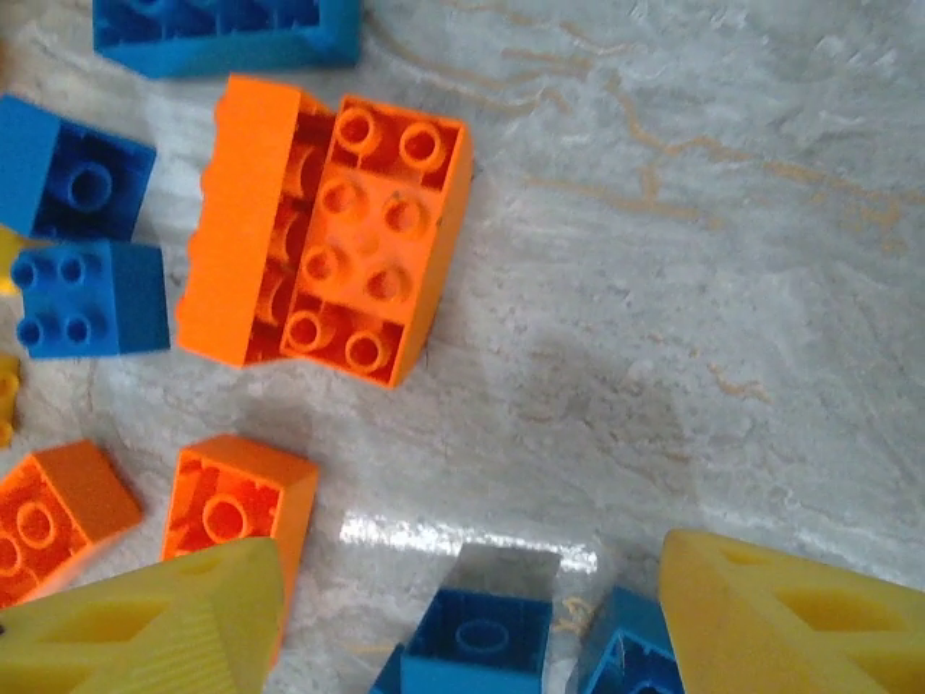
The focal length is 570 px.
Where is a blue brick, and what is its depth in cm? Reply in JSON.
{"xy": [477, 648], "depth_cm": 13.1}
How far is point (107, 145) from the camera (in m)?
0.15
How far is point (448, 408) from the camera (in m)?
0.15
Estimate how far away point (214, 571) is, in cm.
7.7
